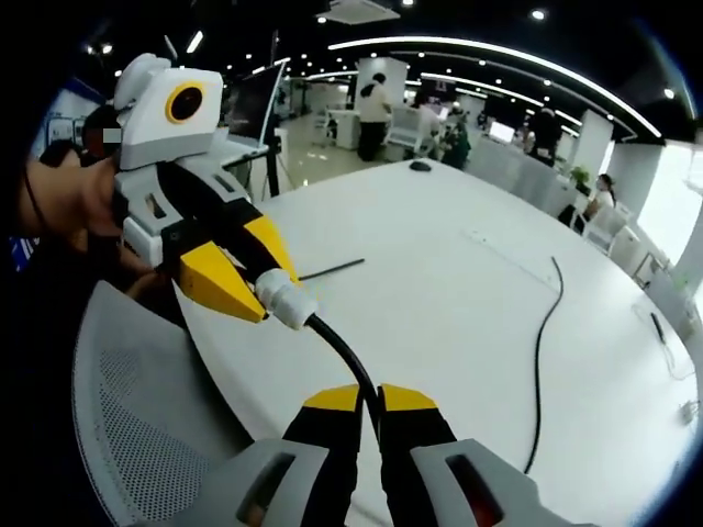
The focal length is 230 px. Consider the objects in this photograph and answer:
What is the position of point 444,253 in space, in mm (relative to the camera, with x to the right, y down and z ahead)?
(173, -42, 466)

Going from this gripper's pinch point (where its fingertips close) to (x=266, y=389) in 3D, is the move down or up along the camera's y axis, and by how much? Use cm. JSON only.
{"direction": "down", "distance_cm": 7.6}

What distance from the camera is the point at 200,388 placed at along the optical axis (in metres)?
0.218

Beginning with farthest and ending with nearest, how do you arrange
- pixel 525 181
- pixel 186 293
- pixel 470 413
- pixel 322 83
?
pixel 322 83 > pixel 525 181 > pixel 470 413 > pixel 186 293

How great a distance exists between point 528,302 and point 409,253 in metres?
0.270

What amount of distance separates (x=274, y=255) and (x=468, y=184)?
952 millimetres

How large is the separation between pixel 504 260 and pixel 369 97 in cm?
338.0

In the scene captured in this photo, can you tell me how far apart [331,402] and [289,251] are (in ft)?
1.239

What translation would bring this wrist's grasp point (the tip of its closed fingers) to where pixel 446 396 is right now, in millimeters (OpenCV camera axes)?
(101, 91, 119)

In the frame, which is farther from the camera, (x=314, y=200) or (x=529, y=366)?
(x=314, y=200)

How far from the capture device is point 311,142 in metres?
4.041

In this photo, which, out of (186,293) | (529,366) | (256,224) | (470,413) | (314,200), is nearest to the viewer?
(186,293)

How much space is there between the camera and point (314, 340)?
0.964 feet

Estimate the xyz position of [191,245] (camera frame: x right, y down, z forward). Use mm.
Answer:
(-80, -13, 88)

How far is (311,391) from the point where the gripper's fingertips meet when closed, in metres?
0.153

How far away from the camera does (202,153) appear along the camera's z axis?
127 mm

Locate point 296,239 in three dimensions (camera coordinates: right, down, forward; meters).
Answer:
(-0.133, -0.067, 0.455)

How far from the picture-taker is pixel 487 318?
1.117 feet

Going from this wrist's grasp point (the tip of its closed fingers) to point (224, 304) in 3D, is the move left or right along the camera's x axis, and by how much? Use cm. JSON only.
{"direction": "left", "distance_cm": 6.9}

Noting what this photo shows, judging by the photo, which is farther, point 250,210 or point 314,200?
point 314,200

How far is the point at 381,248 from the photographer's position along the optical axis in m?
0.455

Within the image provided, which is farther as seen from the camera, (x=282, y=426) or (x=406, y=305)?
(x=406, y=305)

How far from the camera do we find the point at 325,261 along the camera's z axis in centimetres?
41.3

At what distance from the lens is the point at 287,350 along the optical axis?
278 millimetres

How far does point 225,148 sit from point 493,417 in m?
0.851

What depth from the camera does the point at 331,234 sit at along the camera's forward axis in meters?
0.478

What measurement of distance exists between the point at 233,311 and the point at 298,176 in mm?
3007
